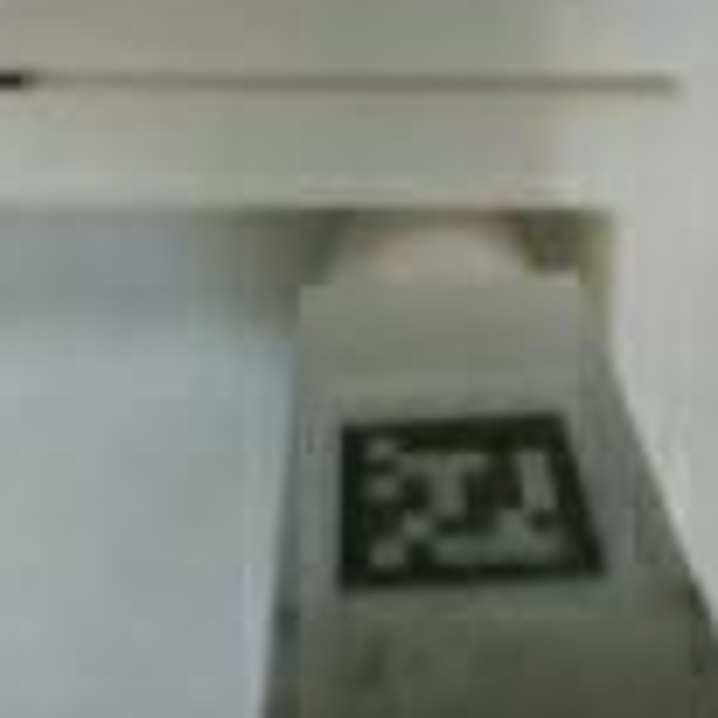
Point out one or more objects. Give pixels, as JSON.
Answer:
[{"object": "leg", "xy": [470, 547]}]

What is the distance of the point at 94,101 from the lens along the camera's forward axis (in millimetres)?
118

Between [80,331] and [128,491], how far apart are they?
14 millimetres

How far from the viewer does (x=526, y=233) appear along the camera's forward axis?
12.5cm

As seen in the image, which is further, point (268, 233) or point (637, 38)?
point (268, 233)

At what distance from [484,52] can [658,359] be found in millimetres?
28

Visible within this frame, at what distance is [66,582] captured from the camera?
0.507 ft

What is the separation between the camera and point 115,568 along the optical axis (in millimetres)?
154

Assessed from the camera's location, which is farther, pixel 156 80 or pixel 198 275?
pixel 198 275

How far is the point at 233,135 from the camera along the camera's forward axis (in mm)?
118

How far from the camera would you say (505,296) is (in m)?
0.121

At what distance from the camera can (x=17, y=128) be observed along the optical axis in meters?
0.118

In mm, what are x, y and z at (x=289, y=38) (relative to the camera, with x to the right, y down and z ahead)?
(-7, -19, 117)

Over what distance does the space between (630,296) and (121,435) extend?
70 millimetres

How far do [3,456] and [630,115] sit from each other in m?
0.087

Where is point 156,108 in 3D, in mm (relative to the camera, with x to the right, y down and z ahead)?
(-21, -15, 118)

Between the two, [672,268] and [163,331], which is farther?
[163,331]

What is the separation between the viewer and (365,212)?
0.404ft
